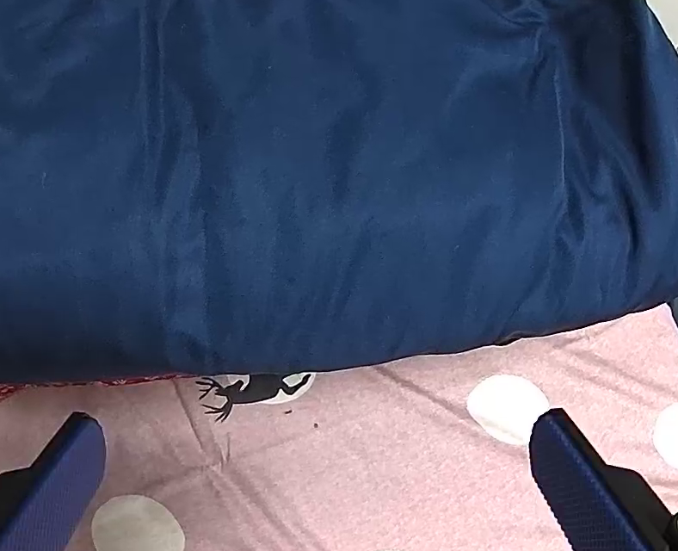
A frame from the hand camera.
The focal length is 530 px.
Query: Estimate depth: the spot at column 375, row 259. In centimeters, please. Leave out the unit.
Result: 21.9
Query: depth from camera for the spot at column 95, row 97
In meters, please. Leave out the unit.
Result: 0.206
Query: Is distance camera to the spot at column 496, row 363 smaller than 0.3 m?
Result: No
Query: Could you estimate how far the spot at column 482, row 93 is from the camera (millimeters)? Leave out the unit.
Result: 252
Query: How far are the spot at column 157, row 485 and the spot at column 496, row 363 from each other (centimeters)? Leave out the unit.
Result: 29.8
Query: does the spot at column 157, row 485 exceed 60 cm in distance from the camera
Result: No
